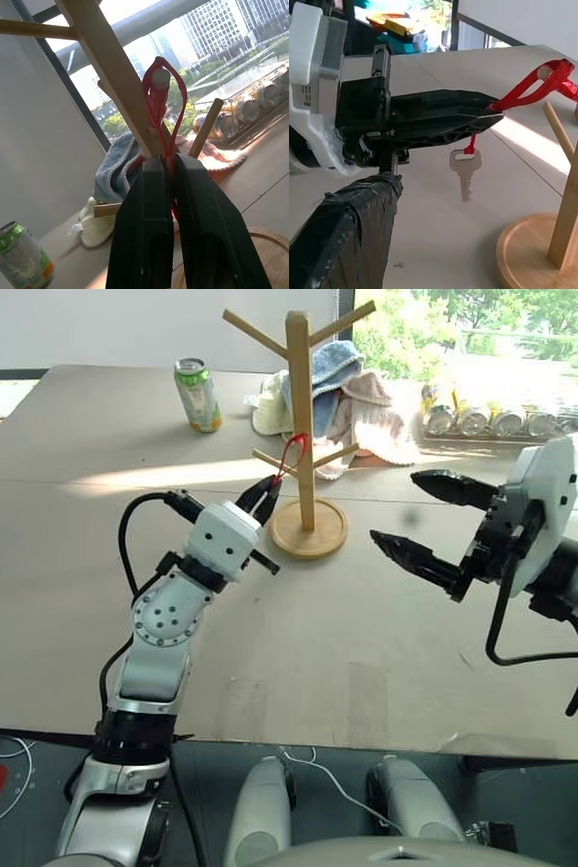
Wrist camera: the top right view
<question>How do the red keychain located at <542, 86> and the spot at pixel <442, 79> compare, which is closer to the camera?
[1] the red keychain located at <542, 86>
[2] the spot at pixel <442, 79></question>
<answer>[1]</answer>
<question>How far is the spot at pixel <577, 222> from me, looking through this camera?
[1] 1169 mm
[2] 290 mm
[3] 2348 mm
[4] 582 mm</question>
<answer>[2]</answer>
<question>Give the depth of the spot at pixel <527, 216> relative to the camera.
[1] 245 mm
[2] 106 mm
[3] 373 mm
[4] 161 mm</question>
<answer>[3]</answer>
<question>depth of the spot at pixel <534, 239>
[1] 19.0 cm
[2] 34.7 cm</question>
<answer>[2]</answer>
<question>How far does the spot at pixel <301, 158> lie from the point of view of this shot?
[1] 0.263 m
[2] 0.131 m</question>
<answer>[1]</answer>
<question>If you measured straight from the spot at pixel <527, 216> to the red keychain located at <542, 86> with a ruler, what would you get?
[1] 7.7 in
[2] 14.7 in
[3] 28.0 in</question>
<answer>[1]</answer>
